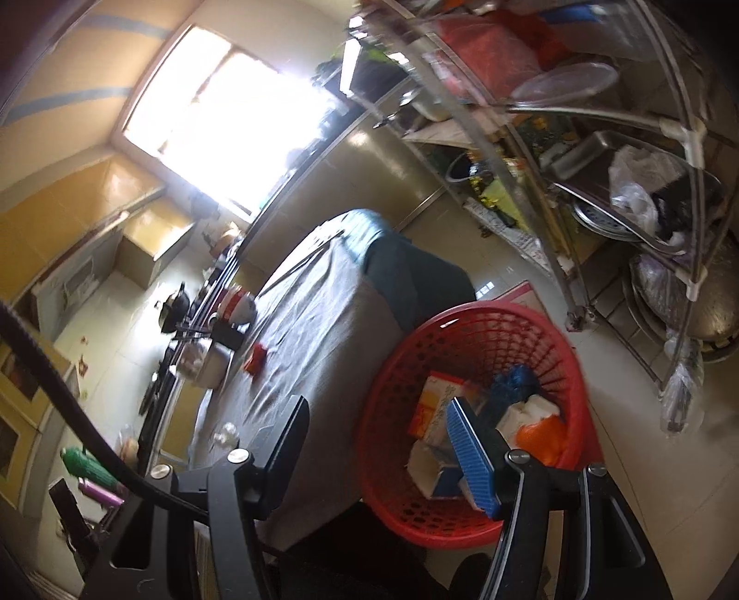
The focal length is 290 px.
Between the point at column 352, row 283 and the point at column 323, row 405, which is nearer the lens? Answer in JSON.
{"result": "point at column 323, row 405"}
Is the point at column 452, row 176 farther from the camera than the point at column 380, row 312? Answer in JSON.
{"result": true}
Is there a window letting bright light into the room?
Yes, bright light is coming in through a window.
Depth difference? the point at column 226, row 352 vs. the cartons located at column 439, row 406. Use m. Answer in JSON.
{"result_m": 0.542}
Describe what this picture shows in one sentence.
A wide-angle view of a kitchen shows two black gripper devices in front of a cloth-covered surface and a red plastic basket holding boxes and other items, with a metal rack of kitchenware on the right.
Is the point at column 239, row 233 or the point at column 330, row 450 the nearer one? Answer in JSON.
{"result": "point at column 330, row 450"}
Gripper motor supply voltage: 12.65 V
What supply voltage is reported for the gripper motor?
12.65 V
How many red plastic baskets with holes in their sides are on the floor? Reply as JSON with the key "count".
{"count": 1}
